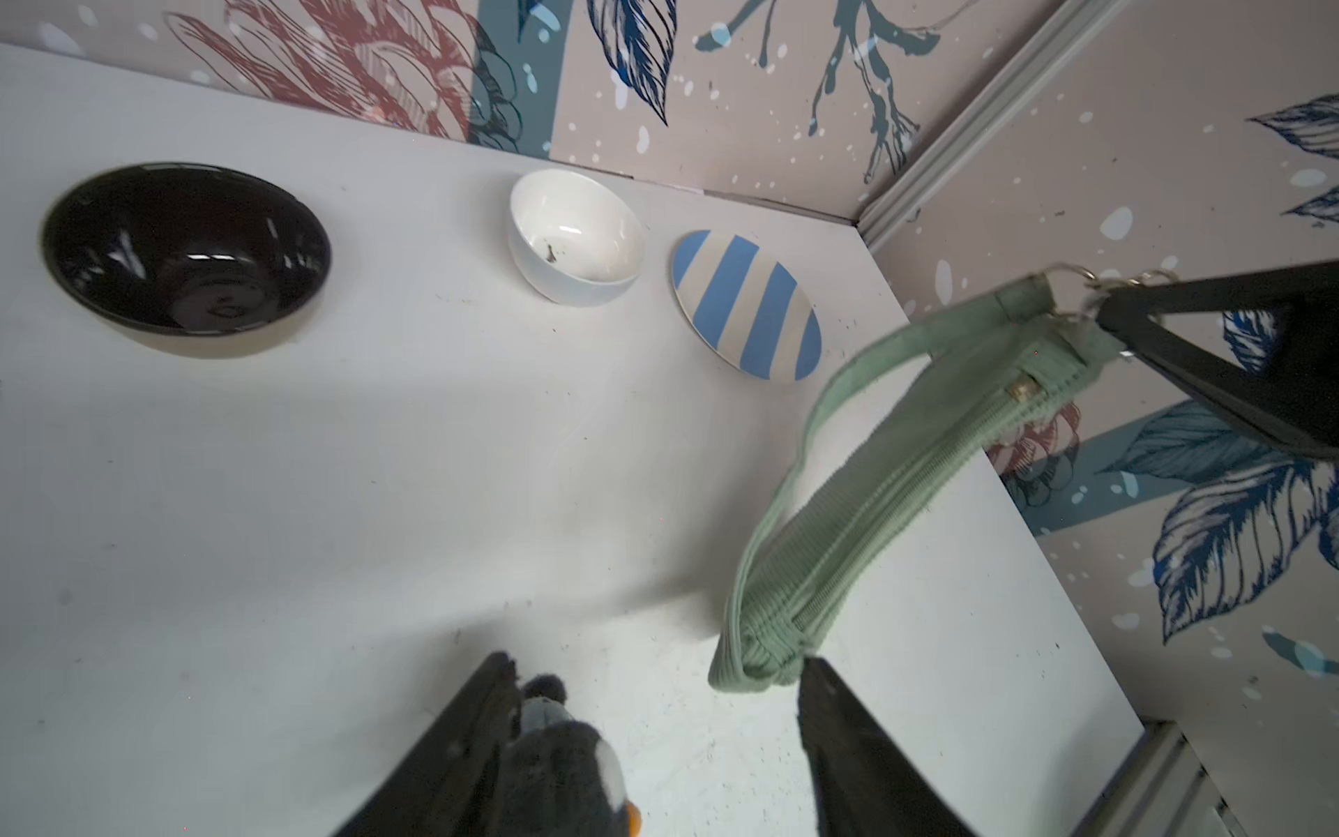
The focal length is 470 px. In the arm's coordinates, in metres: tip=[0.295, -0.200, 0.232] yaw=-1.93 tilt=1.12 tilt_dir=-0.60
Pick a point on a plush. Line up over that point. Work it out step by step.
Plush: pixel (558, 776)
Going straight down, the gripper lands at: (483, 722)
Gap right in the picture ≈ 0.015 m
Gap up in the picture ≈ -0.019 m
Picture right, in the arm's axes = (cos(yaw), sin(yaw)) = (cos(-1.93), sin(-1.93)) = (-0.352, -0.936)
Picture up, in the arm's axes = (-sin(yaw), cos(yaw)) = (0.936, -0.352)
Move = gap right * picture right + gap up * picture up = 0.015 * (-0.352, -0.936) + (-0.019) * (0.936, -0.352) = (-0.023, -0.007) m
Target = tip + move = (0.295, -0.200) + (-0.023, -0.007) = (0.272, -0.207) m
Distance to move = sqrt((-0.023)^2 + (-0.007)^2) = 0.024 m
Lined up before moving (within 0.02 m)? 0.024 >= 0.02, so no
